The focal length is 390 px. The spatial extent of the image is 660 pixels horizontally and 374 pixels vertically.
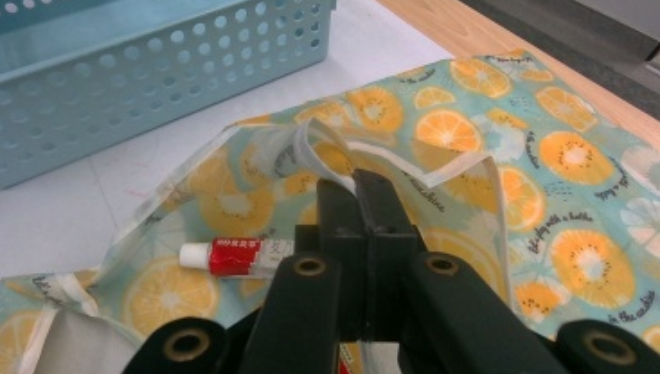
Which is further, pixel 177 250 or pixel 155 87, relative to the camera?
pixel 155 87

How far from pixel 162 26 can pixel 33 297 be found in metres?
0.16

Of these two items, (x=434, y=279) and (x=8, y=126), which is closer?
(x=434, y=279)

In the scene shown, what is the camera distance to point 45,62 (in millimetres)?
207

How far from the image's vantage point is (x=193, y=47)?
0.25 meters

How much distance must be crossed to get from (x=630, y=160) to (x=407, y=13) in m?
0.26

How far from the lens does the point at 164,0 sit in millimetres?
381

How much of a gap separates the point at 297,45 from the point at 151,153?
0.14 meters

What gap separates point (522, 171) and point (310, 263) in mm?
232

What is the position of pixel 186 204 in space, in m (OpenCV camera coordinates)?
(-0.077, 0.009, 0.206)

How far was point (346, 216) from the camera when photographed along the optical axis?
0.09 metres

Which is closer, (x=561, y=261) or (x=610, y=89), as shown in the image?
(x=561, y=261)

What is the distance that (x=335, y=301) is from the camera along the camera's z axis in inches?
2.50

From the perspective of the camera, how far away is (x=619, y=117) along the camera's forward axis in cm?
33.3

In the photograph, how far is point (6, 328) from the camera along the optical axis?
180mm

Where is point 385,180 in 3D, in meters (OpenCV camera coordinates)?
(0.017, -0.002, 0.120)

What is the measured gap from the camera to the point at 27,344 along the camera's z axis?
0.18 m

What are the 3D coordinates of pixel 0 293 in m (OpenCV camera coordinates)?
(-0.165, 0.054, 0.190)

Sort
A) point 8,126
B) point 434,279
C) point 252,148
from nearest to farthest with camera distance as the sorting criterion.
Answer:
point 434,279
point 252,148
point 8,126

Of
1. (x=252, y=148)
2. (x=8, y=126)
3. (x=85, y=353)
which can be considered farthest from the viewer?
(x=8, y=126)

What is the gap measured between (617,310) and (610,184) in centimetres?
8.4

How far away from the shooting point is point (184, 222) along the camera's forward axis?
0.710 feet

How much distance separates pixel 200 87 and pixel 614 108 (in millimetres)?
342
